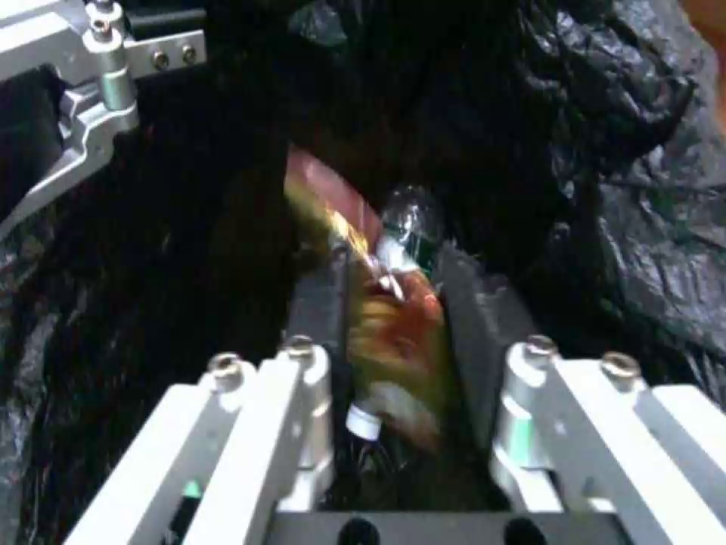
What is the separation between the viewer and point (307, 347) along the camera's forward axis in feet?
0.28

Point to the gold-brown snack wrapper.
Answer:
[397, 332]

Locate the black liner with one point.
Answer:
[606, 151]

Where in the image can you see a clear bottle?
(408, 216)
